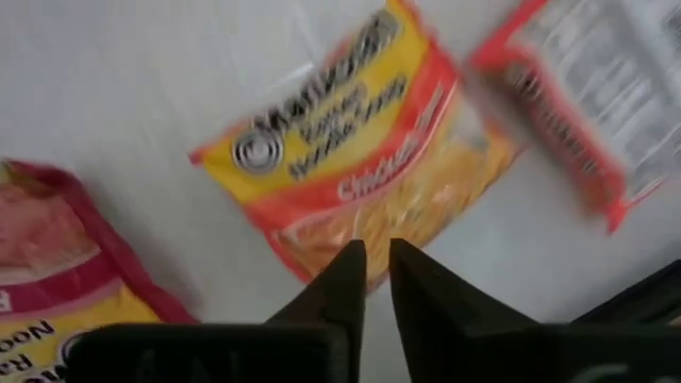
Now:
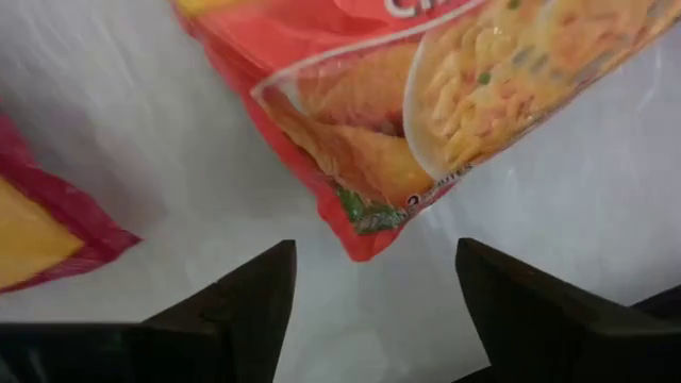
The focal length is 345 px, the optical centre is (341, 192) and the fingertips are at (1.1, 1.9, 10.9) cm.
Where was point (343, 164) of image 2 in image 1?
[321, 269]
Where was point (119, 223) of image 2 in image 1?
[186, 307]
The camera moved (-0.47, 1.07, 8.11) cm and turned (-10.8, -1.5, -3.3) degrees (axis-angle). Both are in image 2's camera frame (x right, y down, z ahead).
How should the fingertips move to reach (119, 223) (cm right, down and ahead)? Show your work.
Same point in image 1: (186, 307)
Lens distortion: small
Without the rotation = (186, 307) rotated by (10.8, 1.5, 3.3) degrees = (199, 229)
Parallax in x = 199 − 119 = 80 px
Pixels from centre = 199 − 341 = -142 px
Depth = (focal length × move right − pixels from centre × move ahead) / parallax = (345 × (-0.47) − (-142) × 8.11) / 80 = (-162.15 − (-1151.62)) / 80 = 989.47 / 80 = 12.4 cm
Right of the camera = (x − centre x) × depth / focal length = (119 − 341) × 12.4 / 345 = -8.0 cm
Down from the camera = (y − centre y) × depth / focal length = (223 − 192) × 12.4 / 345 = 1.1 cm
Offset = (right, down, depth) − fingertips = (-8.0, 1.1, 12.4) − (1.1, 1.9, 10.9) = (-9.1, -0.8, 1.5) cm
If I closed now, would that point be between the fingertips? no
